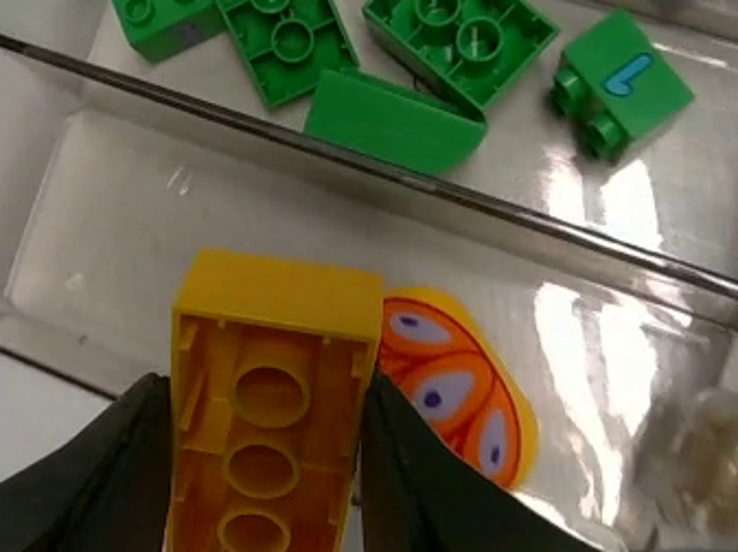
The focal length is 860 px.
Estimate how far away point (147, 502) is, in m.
0.12
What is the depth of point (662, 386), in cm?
25.0
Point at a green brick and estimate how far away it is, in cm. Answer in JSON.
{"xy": [618, 90], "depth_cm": 22.5}
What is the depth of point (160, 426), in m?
0.13
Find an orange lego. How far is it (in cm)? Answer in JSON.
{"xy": [272, 331], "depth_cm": 13.6}
